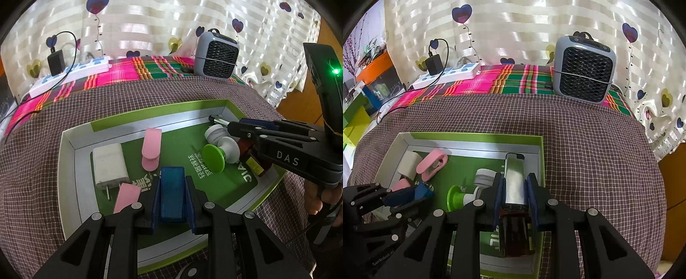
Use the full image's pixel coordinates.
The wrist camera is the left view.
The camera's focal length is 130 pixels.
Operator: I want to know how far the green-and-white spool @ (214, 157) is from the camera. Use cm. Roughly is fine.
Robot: Depth: 13 cm.
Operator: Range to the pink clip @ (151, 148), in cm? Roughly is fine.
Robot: The depth is 13 cm.
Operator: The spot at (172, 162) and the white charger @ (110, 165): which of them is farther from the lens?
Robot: The more distant is the spot at (172, 162).
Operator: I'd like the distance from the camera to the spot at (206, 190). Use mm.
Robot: Roughly 132 mm.
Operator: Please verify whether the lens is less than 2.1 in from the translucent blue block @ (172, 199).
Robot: No
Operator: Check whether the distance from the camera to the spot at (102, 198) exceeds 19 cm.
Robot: No
